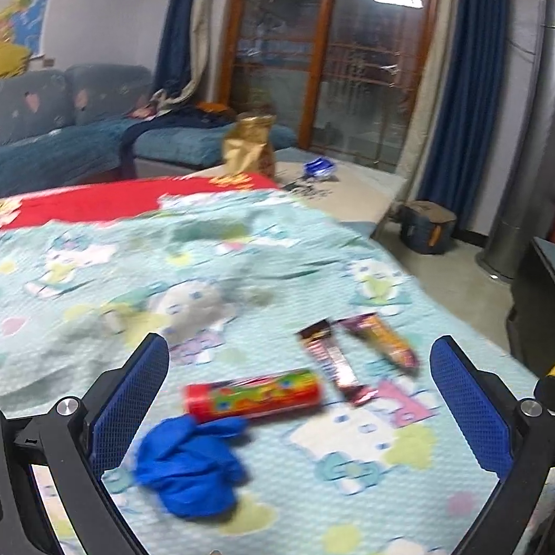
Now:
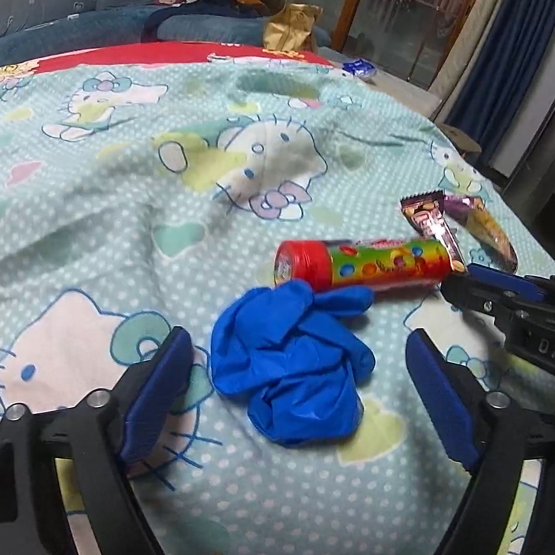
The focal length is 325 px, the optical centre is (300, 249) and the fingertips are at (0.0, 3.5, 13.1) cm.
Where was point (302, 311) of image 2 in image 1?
[182, 437]
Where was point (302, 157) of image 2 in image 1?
[215, 307]
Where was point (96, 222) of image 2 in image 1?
[64, 374]
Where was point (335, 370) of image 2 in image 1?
[205, 474]
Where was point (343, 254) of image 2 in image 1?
[223, 394]
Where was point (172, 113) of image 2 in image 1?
[118, 276]
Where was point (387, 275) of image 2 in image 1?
[261, 405]
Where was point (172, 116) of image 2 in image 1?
[117, 279]
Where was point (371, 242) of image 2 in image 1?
[248, 381]
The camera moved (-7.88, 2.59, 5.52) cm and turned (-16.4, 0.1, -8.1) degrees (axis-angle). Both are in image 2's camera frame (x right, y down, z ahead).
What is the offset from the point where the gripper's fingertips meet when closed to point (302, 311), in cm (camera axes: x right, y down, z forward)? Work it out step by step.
In image 1: (182, 437)
Lens distortion: too large to triangulate
Estimated depth ≈ 11.9 cm
Right of the camera = (x − centre x) × depth ÷ focal length = (302 − 300) × 11.9 ÷ 325 = 0.1 cm
Down from the camera = (y − centre y) × depth ÷ focal length = (311 − 249) × 11.9 ÷ 325 = 2.3 cm
From the fingertips = (right, down, depth) − fingertips = (0.1, 2.3, 11.9) − (0.0, 3.5, 13.1) = (0.1, -1.2, -1.2) cm
If I closed now, would that point be between the fingertips? maybe
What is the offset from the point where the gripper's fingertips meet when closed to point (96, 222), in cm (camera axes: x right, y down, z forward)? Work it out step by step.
In image 1: (64, 374)
Lens distortion: too large to triangulate
Estimated depth ≈ 13.1 cm
Right of the camera ≈ -9.7 cm
Down from the camera ≈ -1.3 cm
From the fingertips = (right, down, depth) − fingertips = (-9.7, -1.3, 13.1) − (0.0, 3.5, 13.1) = (-9.7, -4.8, 0.0) cm
If I closed now, would that point be between the fingertips? no
